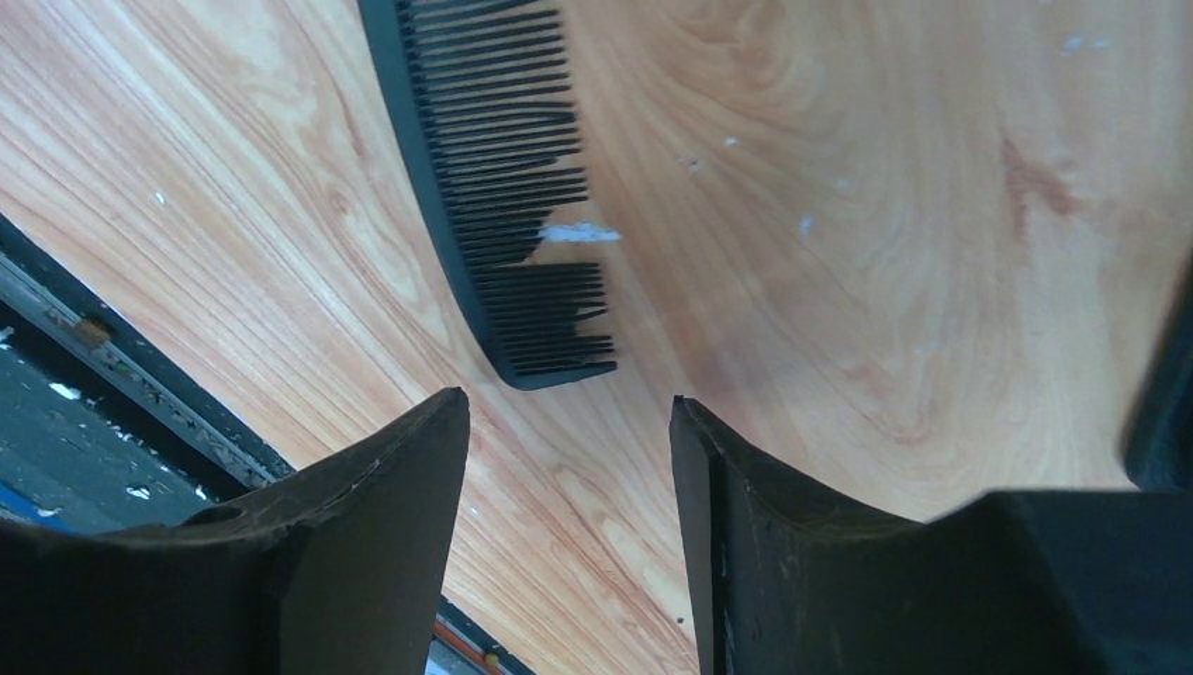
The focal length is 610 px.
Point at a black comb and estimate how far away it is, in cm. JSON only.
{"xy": [470, 62], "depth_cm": 11.3}
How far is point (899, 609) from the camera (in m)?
0.05
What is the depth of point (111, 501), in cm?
20.0
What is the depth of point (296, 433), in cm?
17.5
